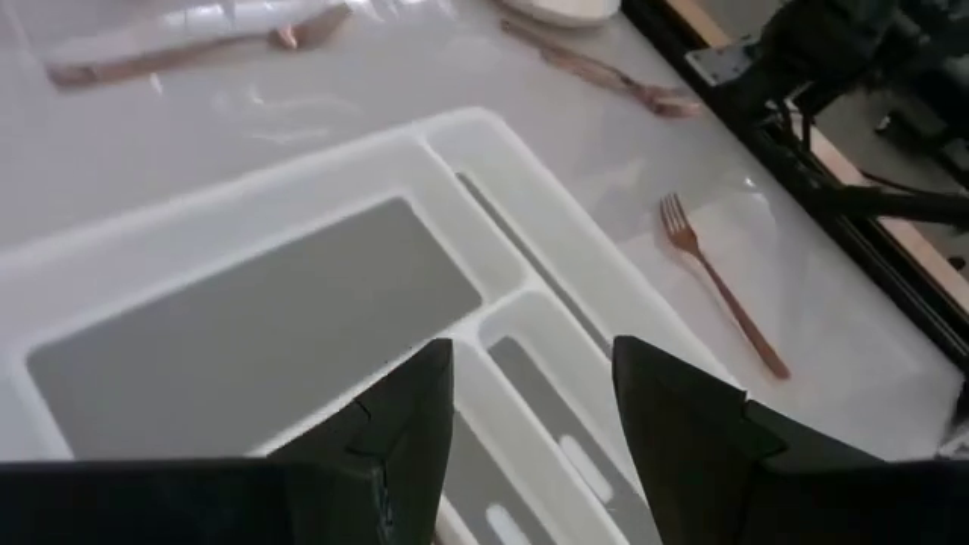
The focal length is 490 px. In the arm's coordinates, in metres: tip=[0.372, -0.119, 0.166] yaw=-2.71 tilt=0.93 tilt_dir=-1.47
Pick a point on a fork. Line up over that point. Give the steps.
Fork: at (682, 233)
Where the gripper would land: (376, 469)
Offset right in the picture: about 0.248 m
Offset up in the picture: about 0.209 m
Picture right, in the arm's axes = (cos(yaw), sin(yaw)) = (cos(-2.71), sin(-2.71)) = (-0.908, -0.418)
Picture up, in the arm's axes = (-sin(yaw), cos(yaw)) = (0.418, -0.908)
Move = offset right * picture right + offset up * picture up = 0.248 * (-0.908, -0.418) + 0.209 * (0.418, -0.908) = (-0.138, -0.293) m
Target = tip + move = (0.372, -0.119) + (-0.138, -0.293) = (0.234, -0.412) m
Distance to move = sqrt((-0.138)^2 + (-0.293)^2) = 0.324 m
Already lined up (within 0.02 m)? 0.324 >= 0.02, so no
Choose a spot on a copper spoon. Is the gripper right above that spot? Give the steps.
Copper spoon: at (305, 35)
Where the gripper would land: (376, 469)
Offset right in the picture: about -0.089 m
Offset up in the picture: about 0.318 m
Picture right, in the arm's axes = (cos(yaw), sin(yaw)) = (cos(-2.71), sin(-2.71)) = (-0.908, -0.418)
Picture up, in the arm's axes = (-sin(yaw), cos(yaw)) = (0.418, -0.908)
Move = offset right * picture right + offset up * picture up = -0.089 * (-0.908, -0.418) + 0.318 * (0.418, -0.908) = (0.214, -0.252) m
Target = tip + move = (0.372, -0.119) + (0.214, -0.252) = (0.586, -0.371) m
Distance to move = sqrt(0.214^2 + (-0.252)^2) = 0.331 m
Lined up (within 0.02 m)? 0.331 >= 0.02, so no
